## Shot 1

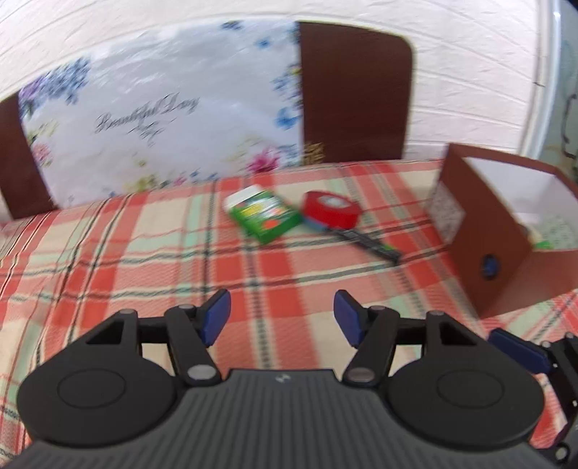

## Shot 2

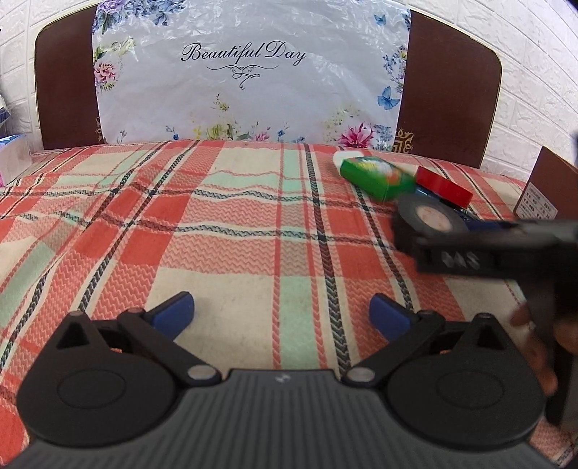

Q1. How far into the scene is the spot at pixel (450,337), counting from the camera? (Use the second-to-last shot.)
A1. About 7.5 cm

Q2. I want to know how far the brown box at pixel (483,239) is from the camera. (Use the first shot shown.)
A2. About 19.9 cm

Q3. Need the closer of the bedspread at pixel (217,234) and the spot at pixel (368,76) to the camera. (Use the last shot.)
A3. The bedspread at pixel (217,234)

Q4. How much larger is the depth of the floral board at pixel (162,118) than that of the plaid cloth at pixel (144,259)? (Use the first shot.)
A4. About 6.4 cm

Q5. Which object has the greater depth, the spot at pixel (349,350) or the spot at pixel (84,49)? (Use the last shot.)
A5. The spot at pixel (84,49)

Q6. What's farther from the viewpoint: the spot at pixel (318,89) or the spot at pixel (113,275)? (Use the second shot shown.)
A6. The spot at pixel (318,89)

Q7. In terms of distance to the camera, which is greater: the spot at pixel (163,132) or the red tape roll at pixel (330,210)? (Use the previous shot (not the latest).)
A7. The spot at pixel (163,132)

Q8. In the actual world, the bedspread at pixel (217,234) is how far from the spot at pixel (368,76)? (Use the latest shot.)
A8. About 29.5 cm

